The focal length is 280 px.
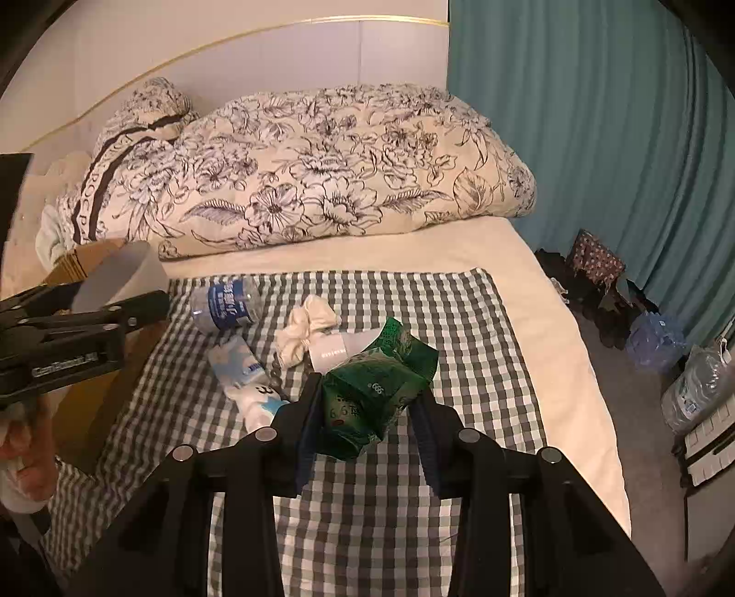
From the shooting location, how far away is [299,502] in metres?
0.204

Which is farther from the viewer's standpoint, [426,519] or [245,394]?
[245,394]

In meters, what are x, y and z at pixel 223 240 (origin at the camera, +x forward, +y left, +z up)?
(0.450, 0.254, 0.122)

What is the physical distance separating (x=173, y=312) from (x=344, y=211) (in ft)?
1.073

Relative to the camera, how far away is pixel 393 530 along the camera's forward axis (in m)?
0.184

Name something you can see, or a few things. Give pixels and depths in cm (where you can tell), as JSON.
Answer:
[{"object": "water bottle", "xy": [225, 303]}, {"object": "white scrunchie", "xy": [306, 333], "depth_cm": 29.5}, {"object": "floral duvet", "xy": [322, 175], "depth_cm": 44.6}, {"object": "white tube", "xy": [340, 347], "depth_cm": 28.4}, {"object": "crumpled green packet", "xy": [375, 388], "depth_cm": 10.7}, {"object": "tissue pack", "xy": [234, 363], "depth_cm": 29.1}]

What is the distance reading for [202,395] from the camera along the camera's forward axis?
280 mm

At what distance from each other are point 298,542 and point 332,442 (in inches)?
6.55

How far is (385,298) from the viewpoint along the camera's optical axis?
1.231 ft

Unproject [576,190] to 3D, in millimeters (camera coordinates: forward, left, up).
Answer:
(1079, -1082, 610)

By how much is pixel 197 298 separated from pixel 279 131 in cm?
44.6

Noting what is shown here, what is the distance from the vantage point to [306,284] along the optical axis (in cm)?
40.1

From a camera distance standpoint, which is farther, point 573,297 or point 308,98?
point 573,297

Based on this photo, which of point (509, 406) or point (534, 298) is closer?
point (509, 406)

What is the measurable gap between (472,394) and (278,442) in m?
0.243

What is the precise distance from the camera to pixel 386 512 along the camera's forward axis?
0.196 m

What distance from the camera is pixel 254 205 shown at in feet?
1.427

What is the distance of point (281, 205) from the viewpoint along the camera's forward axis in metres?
0.440
